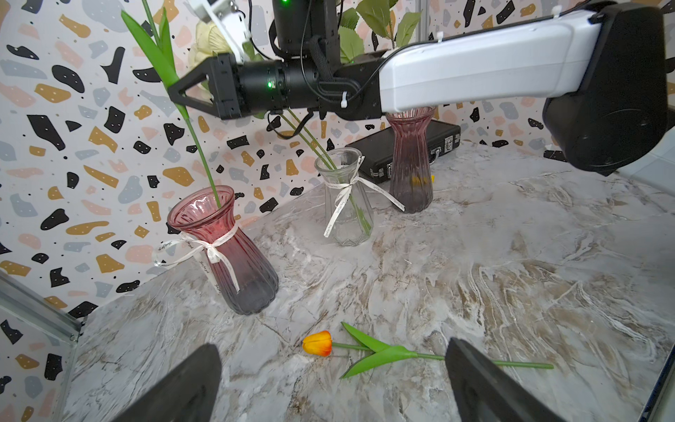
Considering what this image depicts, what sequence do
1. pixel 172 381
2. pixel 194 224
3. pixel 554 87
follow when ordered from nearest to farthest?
1. pixel 172 381
2. pixel 554 87
3. pixel 194 224

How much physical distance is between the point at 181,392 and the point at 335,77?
0.284 m

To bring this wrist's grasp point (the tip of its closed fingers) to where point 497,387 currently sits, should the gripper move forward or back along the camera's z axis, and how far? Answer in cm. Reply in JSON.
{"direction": "back", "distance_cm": 2.9}

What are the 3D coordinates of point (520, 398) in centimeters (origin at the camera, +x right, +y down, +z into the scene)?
(5.0, 4.4, 6.2)

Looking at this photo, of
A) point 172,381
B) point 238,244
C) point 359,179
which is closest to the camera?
point 172,381

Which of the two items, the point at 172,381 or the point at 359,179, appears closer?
the point at 172,381

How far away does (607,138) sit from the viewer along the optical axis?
20.8 cm

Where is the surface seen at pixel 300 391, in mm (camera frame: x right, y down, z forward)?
(-47, 227, 335)

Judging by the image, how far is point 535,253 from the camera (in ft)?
1.359

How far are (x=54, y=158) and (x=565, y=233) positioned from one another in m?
0.928

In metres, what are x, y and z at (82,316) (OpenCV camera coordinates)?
(-0.566, 0.203, 0.532)

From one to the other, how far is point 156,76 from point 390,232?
21.99 inches

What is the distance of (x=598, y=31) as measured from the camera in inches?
7.24

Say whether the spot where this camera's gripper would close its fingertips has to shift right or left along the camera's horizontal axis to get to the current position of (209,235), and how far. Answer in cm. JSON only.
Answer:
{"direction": "left", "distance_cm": 18.1}

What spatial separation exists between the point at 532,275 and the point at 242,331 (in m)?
0.500

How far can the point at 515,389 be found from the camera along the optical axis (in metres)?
0.065

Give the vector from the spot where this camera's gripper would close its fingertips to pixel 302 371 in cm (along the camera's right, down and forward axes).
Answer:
(-4.6, 16.2, 25.8)

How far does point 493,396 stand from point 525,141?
2.793ft

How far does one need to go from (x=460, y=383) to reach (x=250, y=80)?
1.041ft

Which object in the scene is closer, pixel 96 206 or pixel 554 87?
pixel 554 87

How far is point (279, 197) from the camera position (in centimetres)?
72.7

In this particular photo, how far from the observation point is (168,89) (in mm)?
284

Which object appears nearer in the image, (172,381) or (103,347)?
(172,381)

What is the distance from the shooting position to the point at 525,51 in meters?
0.205

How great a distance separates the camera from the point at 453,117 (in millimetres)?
830

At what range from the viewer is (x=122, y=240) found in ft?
1.726

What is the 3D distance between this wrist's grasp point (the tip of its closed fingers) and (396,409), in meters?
0.277
